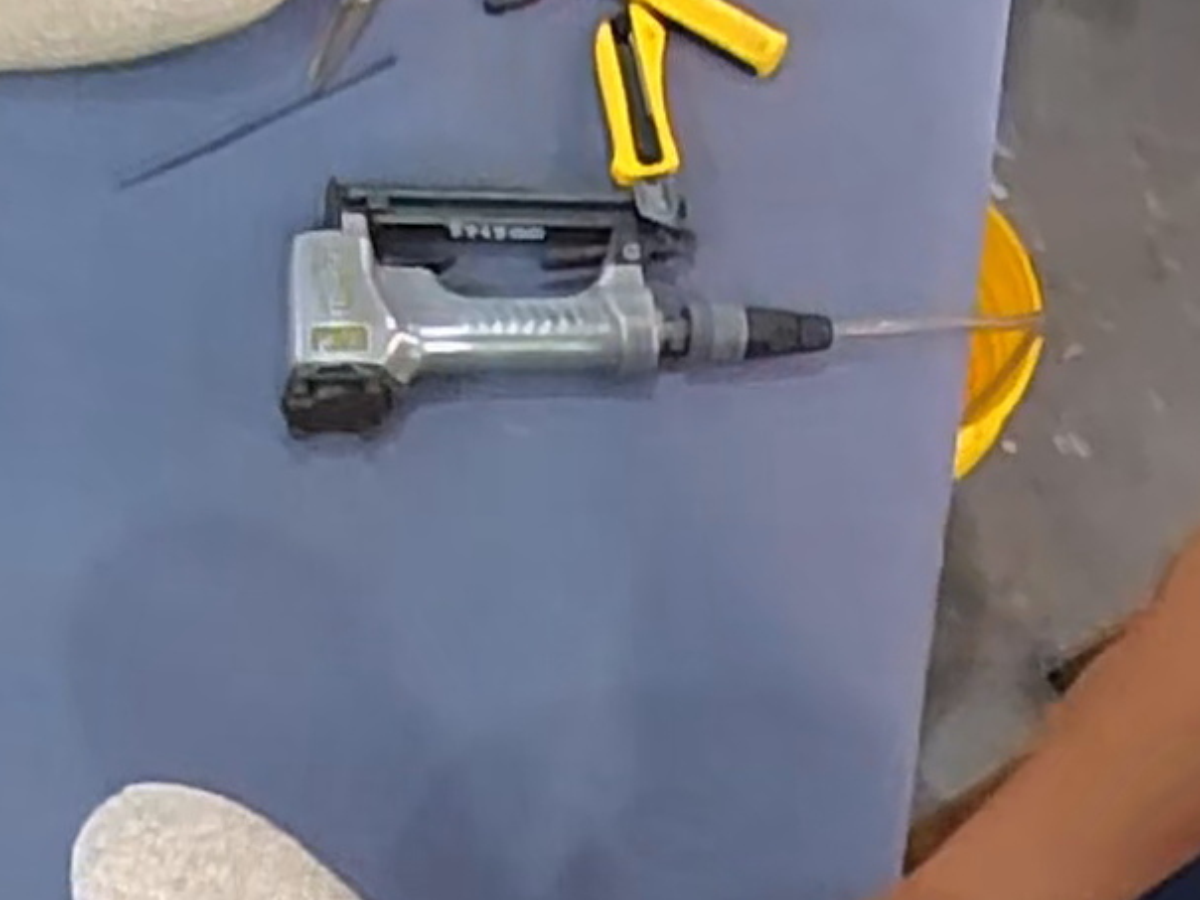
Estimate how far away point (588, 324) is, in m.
0.702
